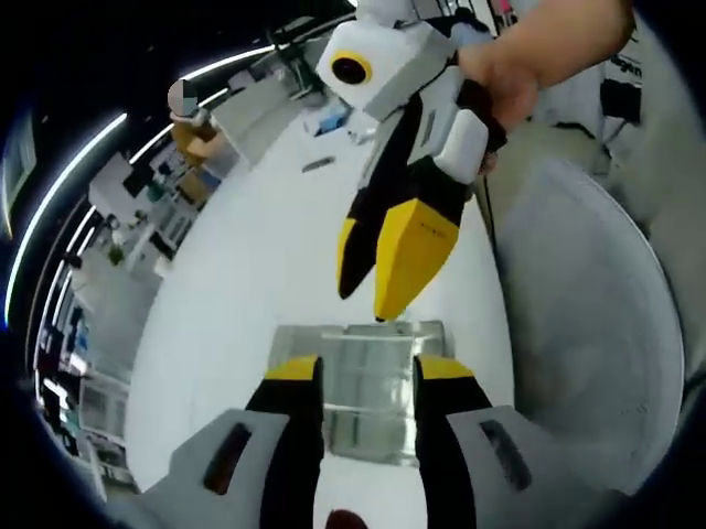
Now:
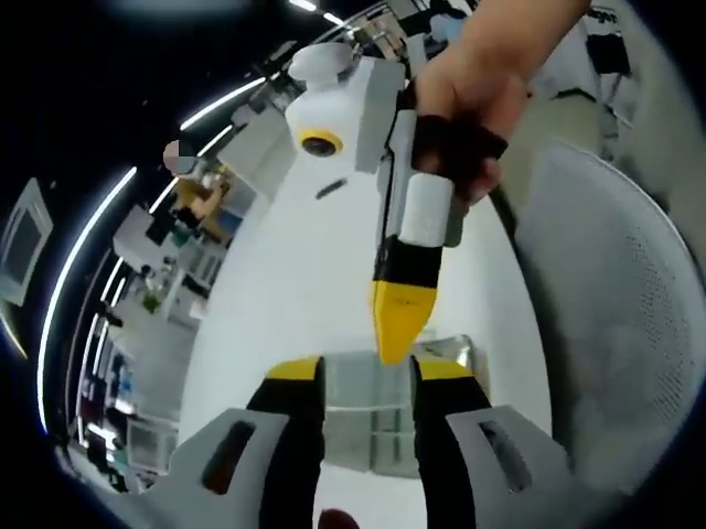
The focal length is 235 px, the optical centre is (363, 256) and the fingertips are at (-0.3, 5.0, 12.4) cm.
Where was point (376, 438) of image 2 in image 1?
[336, 417]
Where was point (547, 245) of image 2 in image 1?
[528, 253]
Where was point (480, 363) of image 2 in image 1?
[450, 350]
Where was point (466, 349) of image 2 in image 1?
[439, 333]
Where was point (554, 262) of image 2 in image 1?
[532, 269]
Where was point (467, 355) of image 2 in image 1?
[439, 339]
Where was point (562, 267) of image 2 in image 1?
[538, 274]
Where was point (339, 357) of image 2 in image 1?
[303, 331]
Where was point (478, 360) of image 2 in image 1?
[448, 347]
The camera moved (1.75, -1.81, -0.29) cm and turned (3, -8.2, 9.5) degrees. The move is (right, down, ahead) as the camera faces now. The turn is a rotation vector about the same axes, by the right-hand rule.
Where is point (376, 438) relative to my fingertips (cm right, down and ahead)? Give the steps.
Match in image 1: (336, 417)
Lens distortion: too large to triangulate
Depth ≈ 21.0 cm
Right of the camera ≈ 1.5 cm
Down from the camera ≈ 20.9 cm
From the fingertips = (right, down, depth) − fingertips = (1.5, 20.9, 21.0) − (-0.3, 5.0, 12.4) = (1.8, 15.9, 8.6) cm
Would closing now pinch that exact spot? no
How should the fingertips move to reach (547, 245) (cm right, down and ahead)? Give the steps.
Match in image 1: (528, 253)
Lens distortion: too large to triangulate
Depth ≈ 21.6 cm
Right of the camera ≈ 22.0 cm
Down from the camera ≈ -1.4 cm
From the fingertips = (right, down, depth) − fingertips = (22.0, -1.4, 21.6) − (-0.3, 5.0, 12.4) = (22.3, -6.4, 9.2) cm
Would closing now pinch that exact spot? no
